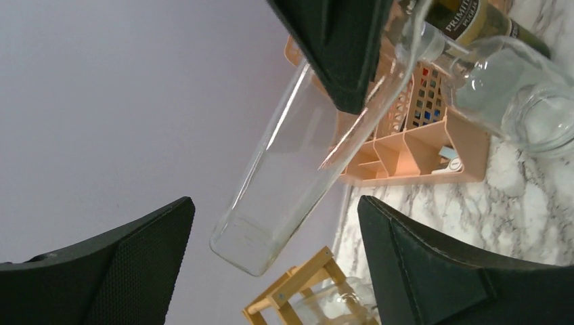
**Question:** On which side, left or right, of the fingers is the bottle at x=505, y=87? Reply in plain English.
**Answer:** I'm going with right.

